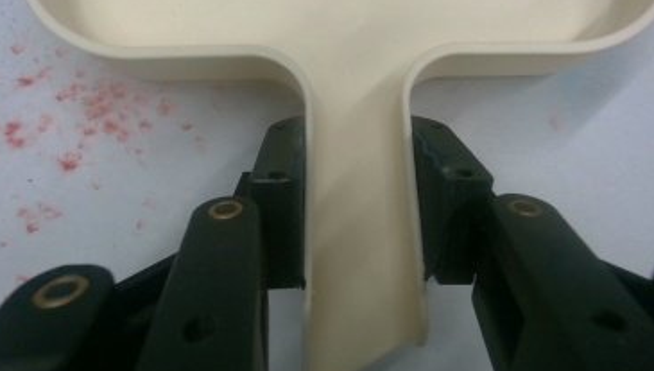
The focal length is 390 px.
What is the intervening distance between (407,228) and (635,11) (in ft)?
0.26

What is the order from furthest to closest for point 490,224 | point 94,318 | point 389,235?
point 389,235 → point 490,224 → point 94,318

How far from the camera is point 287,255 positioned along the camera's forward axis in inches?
3.00

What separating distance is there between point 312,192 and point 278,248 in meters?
0.02

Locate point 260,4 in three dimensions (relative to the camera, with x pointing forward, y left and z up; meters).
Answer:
(0.108, 0.019, 0.051)

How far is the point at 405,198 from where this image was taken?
98mm

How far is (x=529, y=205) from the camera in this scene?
0.234ft

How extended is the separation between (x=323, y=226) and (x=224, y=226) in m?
0.04

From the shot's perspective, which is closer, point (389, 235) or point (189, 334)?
point (189, 334)

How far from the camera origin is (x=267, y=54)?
0.09 meters

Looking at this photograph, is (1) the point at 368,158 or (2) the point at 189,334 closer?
(2) the point at 189,334

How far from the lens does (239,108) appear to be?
0.397 feet

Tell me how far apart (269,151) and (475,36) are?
6.9 cm

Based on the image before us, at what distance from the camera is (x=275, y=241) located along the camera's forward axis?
0.07m

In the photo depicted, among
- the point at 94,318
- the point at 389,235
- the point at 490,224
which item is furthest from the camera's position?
the point at 389,235

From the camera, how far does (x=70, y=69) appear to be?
0.405 feet

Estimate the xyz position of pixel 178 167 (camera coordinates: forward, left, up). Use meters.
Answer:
(0.119, 0.045, 0.006)

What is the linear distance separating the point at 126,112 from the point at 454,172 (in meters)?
0.10

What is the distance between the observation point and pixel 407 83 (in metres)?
0.10

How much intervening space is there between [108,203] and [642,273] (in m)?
0.16

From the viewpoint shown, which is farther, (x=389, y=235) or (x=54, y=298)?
(x=389, y=235)

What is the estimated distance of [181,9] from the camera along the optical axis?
0.11 meters

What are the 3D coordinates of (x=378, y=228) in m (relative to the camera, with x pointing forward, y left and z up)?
(0.100, -0.013, -0.011)
